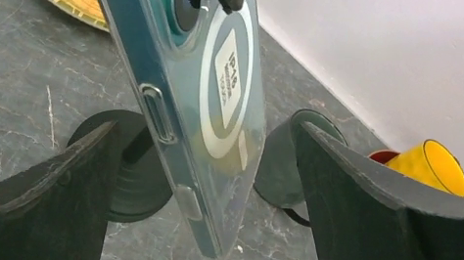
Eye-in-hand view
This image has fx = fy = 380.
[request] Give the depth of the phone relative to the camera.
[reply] 0.102 metres
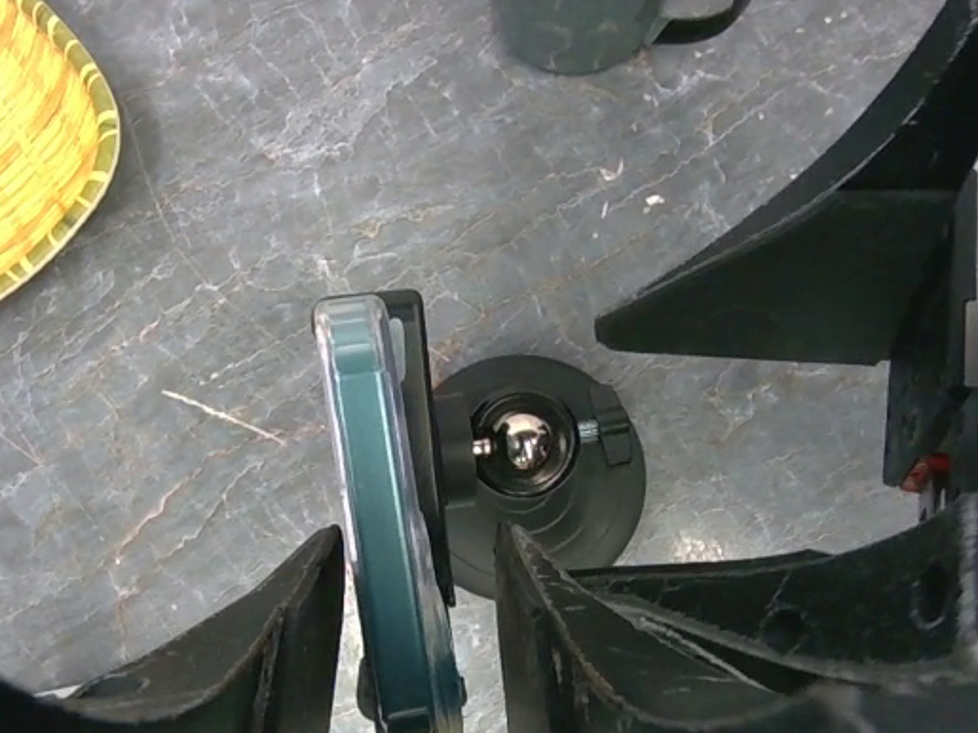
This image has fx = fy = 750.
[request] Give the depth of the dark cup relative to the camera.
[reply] 0.323 metres
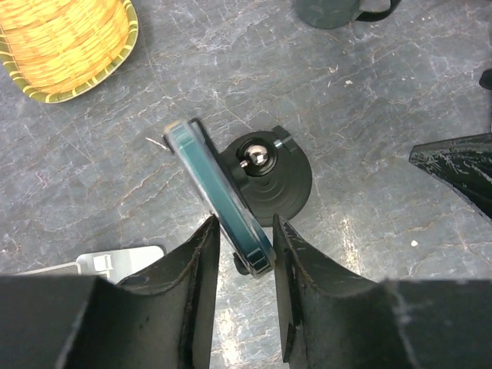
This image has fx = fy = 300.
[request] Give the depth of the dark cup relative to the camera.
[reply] 0.332 metres
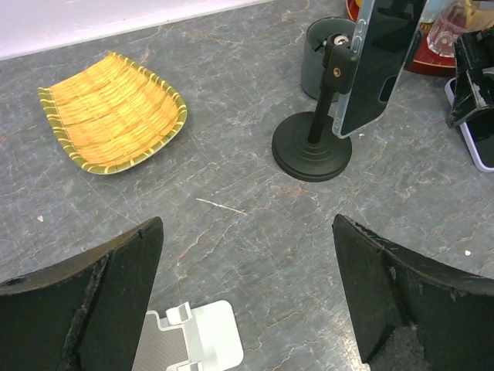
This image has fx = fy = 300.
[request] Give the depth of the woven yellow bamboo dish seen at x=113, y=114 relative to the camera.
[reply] 0.450 metres
